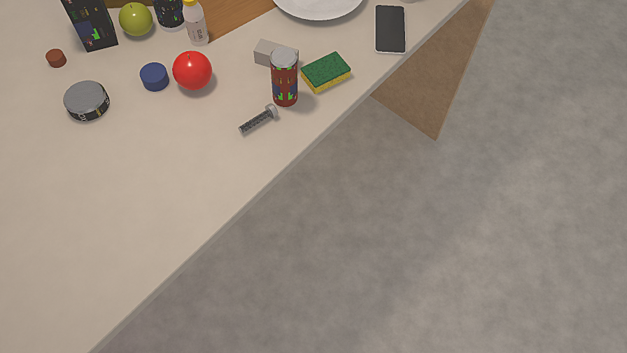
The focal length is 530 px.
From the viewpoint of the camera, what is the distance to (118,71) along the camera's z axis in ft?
3.802

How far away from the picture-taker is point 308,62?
1.182 meters

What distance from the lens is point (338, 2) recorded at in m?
1.268

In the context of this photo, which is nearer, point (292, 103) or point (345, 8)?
point (292, 103)

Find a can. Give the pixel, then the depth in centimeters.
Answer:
[284, 76], 102.9 centimeters

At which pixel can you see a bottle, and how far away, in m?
[195,22], 1.134 m

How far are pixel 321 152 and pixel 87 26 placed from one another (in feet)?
3.564

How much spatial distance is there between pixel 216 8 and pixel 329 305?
3.328 feet

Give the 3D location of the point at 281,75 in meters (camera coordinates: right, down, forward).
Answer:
(-0.062, -0.194, 1.028)

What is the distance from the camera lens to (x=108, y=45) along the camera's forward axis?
118.6 cm

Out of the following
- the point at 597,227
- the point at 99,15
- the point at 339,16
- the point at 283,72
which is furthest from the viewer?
the point at 597,227

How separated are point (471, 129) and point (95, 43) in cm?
146.9

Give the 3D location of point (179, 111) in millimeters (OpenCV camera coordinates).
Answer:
(-280, -135, 1111)

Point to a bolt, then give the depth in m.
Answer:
(259, 118), 1.081 m

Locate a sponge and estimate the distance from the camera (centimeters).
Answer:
(325, 72), 113.3 centimeters

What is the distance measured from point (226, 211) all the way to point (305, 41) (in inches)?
17.78

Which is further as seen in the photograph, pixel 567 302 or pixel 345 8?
pixel 567 302

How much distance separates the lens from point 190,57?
1085 mm

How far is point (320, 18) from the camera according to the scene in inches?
47.88

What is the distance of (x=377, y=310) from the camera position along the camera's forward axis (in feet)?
5.789

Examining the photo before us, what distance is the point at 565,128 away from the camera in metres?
2.134
